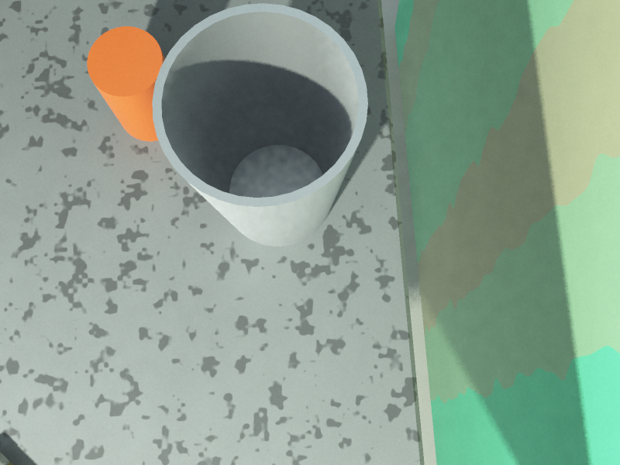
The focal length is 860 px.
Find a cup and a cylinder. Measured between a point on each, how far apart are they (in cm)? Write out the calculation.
Cup: at (262, 117), depth ≈ 36.1 cm
Cylinder: at (127, 77), depth ≈ 34.3 cm
Offset in the image plane ≈ 5.4 cm
Depth offset = 36.1 − 34.3 = 1.8 cm
Straight-line distance = √(offset in the image plane² + depth offset²) = √(5.4² + 1.8²) = 5.7 cm
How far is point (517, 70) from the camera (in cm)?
62.1
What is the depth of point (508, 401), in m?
0.730
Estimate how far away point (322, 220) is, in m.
0.368
